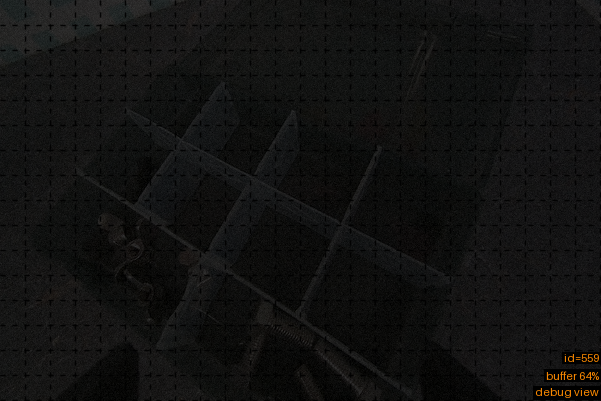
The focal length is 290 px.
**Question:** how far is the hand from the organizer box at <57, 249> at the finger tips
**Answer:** 24.7 cm

